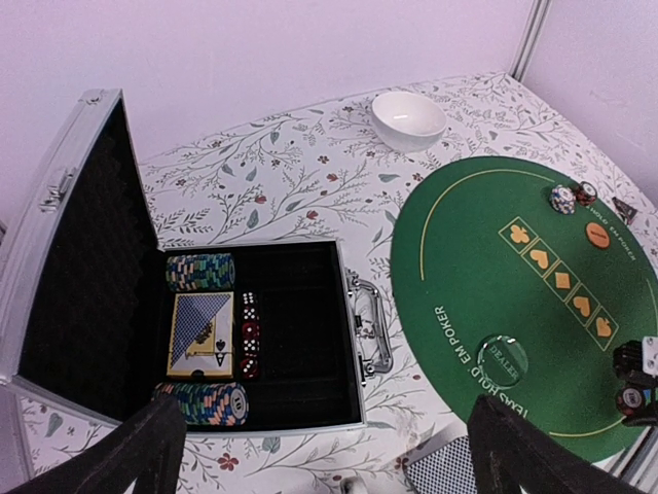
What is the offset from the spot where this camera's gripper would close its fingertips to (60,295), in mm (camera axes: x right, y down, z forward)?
(-152, -21, 65)

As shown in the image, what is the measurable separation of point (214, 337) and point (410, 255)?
0.797 ft

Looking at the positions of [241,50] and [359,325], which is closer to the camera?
[359,325]

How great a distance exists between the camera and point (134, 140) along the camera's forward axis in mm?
468

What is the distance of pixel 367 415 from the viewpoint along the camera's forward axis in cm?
31.0

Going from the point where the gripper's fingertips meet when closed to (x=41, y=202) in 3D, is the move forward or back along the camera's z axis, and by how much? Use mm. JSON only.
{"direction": "forward", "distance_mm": 47}

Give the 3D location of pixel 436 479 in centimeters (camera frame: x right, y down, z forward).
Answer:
(9.9, 21.1, 25.4)

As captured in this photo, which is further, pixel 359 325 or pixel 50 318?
pixel 359 325

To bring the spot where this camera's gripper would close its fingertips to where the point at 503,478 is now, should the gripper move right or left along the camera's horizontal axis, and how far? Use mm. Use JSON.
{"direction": "right", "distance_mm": 48}

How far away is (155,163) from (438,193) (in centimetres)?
43.2

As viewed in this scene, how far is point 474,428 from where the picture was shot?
0.296 feet

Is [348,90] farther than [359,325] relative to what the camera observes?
Yes

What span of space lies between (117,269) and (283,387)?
184mm

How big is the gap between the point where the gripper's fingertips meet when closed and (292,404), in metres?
0.229

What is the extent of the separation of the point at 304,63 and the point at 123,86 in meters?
0.284

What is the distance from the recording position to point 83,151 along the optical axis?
0.167 m

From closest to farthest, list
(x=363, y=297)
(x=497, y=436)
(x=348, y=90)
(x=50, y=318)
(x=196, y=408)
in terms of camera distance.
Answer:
(x=497, y=436)
(x=50, y=318)
(x=196, y=408)
(x=363, y=297)
(x=348, y=90)

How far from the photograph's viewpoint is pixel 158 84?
0.425 m

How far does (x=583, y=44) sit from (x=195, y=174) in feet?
2.830

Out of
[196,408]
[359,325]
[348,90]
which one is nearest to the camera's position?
[196,408]

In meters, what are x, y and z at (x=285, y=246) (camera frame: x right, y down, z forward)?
(-0.045, 0.005, 0.384)

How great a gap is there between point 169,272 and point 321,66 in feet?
1.349

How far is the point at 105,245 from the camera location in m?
0.232

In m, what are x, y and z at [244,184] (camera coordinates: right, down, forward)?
(-0.114, -0.080, 0.475)

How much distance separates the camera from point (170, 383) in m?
0.286

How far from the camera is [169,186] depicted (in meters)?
0.471

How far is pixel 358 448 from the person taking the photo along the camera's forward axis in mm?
291
